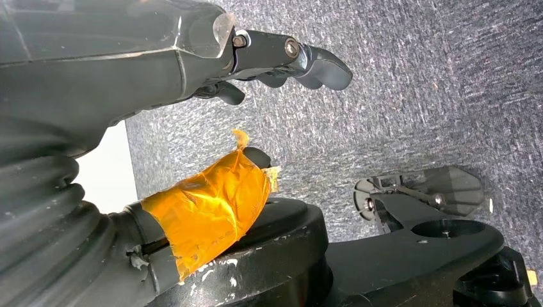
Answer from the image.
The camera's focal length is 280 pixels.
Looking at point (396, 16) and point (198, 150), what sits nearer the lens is point (396, 16).
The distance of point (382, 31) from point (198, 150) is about 19.3 inches.
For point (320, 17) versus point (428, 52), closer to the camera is point (428, 52).
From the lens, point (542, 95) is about 11.2 inches away.
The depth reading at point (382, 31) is 15.0 inches.
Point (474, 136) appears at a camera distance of 12.8 inches.
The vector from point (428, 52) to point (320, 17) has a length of 6.9 inches.
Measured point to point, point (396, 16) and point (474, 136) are 7.2 inches apart.
